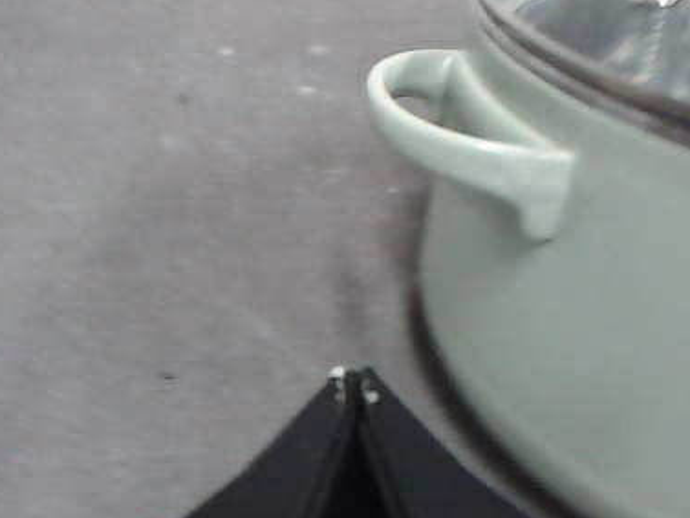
1. Is the camera closer to point <432, 288> than to point <19, 48>? Write 1 for yes and 0 for no.
1
2. Is the camera closer to point <571, 92> than to point <200, 90>? Write 1 for yes and 0 for no.
1
3. Is the camera closer to point <77, 43> than to point <634, 136>? Write 1 for yes and 0 for no.
0
4. camera to point <570, 209> distance pls
[cm]
20.4 centimeters
5. Give an estimate of the distance between point <570, 209> and point <77, 43>. [cm]
45.6 centimeters
6. Estimate, in the real 3D scene, the distance from point <200, 90> to point <432, 288>. [cm]
28.1 centimeters
